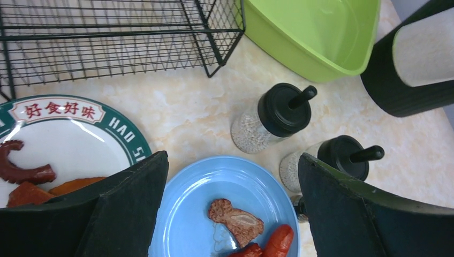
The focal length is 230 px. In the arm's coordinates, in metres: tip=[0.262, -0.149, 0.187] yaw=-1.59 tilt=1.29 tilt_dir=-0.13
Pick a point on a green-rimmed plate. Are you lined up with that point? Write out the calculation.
Green-rimmed plate: pixel (79, 136)
Going straight down, the gripper lands at: (183, 190)
Gap right in the picture: about -0.125 m
Gap up in the picture: about 0.055 m
Picture right, in the arm's axes = (cos(yaw), sin(yaw)) = (cos(-1.59), sin(-1.59)) = (-0.019, -1.000)
Picture up, in the arm's axes = (-sin(yaw), cos(yaw)) = (1.000, -0.019)
Move = gap right * picture right + gap up * picture up = -0.125 * (-0.019, -1.000) + 0.055 * (1.000, -0.019) = (0.057, 0.124) m
New position = tip + move = (0.262, -0.149) + (0.057, 0.124) = (0.319, -0.025) m
Distance to move = sqrt(0.057^2 + 0.124^2) = 0.136 m
Lined up (within 0.02 m)? 0.136 >= 0.02, so no
